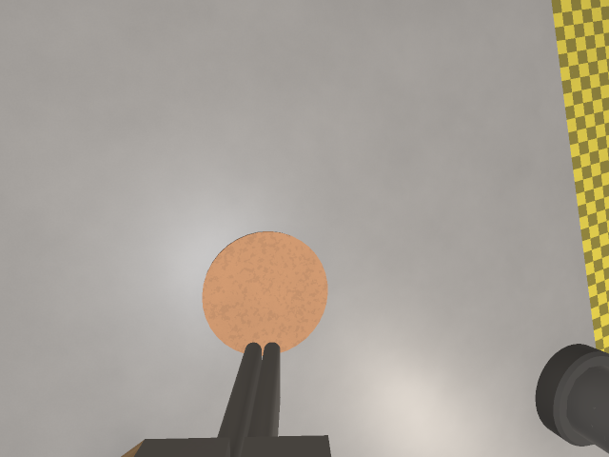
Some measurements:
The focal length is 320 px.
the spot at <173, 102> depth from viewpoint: 21.0 cm
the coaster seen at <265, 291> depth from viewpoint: 23.0 cm
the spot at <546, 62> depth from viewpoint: 28.1 cm
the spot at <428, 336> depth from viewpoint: 27.0 cm
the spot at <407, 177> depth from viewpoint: 25.6 cm
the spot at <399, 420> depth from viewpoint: 26.9 cm
